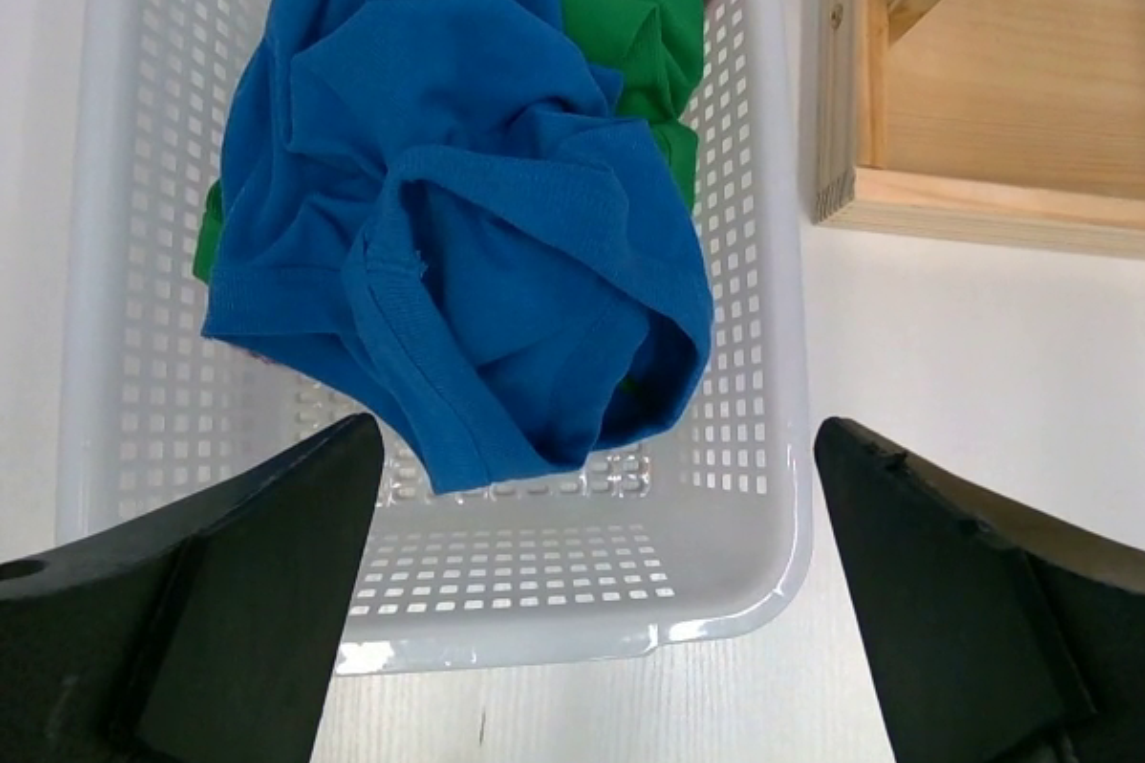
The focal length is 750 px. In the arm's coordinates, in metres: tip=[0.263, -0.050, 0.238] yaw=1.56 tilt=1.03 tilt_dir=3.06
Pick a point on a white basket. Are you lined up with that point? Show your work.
White basket: at (677, 542)
Where the gripper would land, going straight down: (560, 446)
Gap right in the image ≈ 0.054 m
Gap up in the image ≈ -0.040 m
Image right, in the arm's axes = (cos(yaw), sin(yaw)) = (cos(1.56), sin(1.56)) = (0.011, 1.000)
Image up, in the arm's axes = (-sin(yaw), cos(yaw)) = (-1.000, 0.011)
Move = gap right × image right + gap up × image up = 0.054 × (0.011, 1.000) + (-0.040) × (-1.000, 0.011) = (0.041, 0.054) m
New position = tip + move = (0.263, -0.050) + (0.041, 0.054) = (0.304, 0.004) m
Distance to move = √(0.041² + 0.054²) = 0.068 m
Lined up (within 0.02 m)? 0.068 ≥ 0.02, so no
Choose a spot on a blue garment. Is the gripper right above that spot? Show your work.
Blue garment: at (461, 245)
Where the gripper would land, going straight down: (560, 446)
Gap right in the image ≈ -0.037 m
Gap up in the image ≈ 0.062 m
Image right, in the arm's axes = (cos(yaw), sin(yaw)) = (cos(1.56), sin(1.56)) = (0.011, 1.000)
Image up, in the arm's axes = (-sin(yaw), cos(yaw)) = (-1.000, 0.011)
Move = gap right × image right + gap up × image up = -0.037 × (0.011, 1.000) + 0.062 × (-1.000, 0.011) = (-0.062, -0.036) m
New position = tip + move = (0.263, -0.050) + (-0.062, -0.036) = (0.201, -0.086) m
Distance to move = √((-0.062)² + (-0.036)²) = 0.072 m
Lined up (within 0.02 m)? 0.072 ≥ 0.02, so no
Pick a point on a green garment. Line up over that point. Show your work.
Green garment: at (635, 16)
Where the gripper would land, going straight down: (560, 446)
Gap right in the image ≈ 0.023 m
Gap up in the image ≈ 0.168 m
Image right, in the arm's axes = (cos(yaw), sin(yaw)) = (cos(1.56), sin(1.56)) = (0.011, 1.000)
Image up, in the arm's axes = (-sin(yaw), cos(yaw)) = (-1.000, 0.011)
Move = gap right × image right + gap up × image up = 0.023 × (0.011, 1.000) + 0.168 × (-1.000, 0.011) = (-0.168, 0.025) m
New position = tip + move = (0.263, -0.050) + (-0.168, 0.025) = (0.095, -0.025) m
Distance to move = √((-0.168)² + 0.025²) = 0.170 m
Lined up before the move (within 0.02 m)? 0.170 ≥ 0.02, so no
